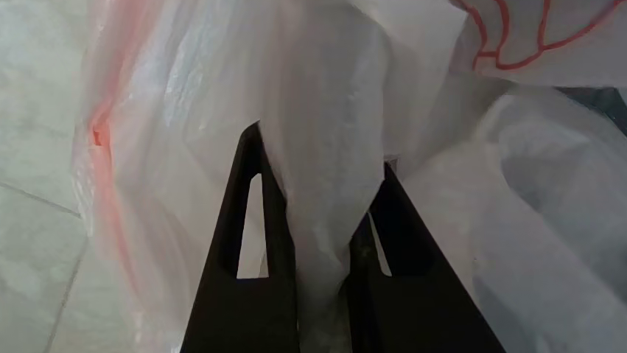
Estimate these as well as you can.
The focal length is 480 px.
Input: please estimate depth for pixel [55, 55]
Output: The range from the camera to pixel [55, 55] is 0.343 meters.
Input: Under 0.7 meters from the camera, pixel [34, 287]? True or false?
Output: True
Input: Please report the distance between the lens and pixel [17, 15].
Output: The distance between the camera and pixel [17, 15] comes out to 0.329 meters.
